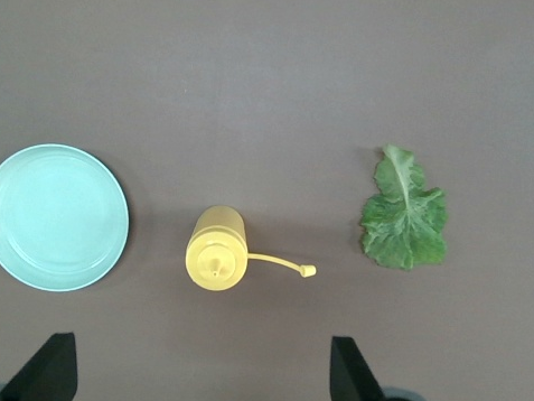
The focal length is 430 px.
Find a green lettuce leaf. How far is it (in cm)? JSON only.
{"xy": [404, 220], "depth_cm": 57.2}
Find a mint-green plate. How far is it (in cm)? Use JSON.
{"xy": [53, 212], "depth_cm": 59.1}
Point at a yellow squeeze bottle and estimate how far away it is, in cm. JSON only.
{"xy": [217, 253], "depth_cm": 42.5}
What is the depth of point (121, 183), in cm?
59.0
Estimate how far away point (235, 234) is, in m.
0.451
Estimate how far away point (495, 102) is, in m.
0.567
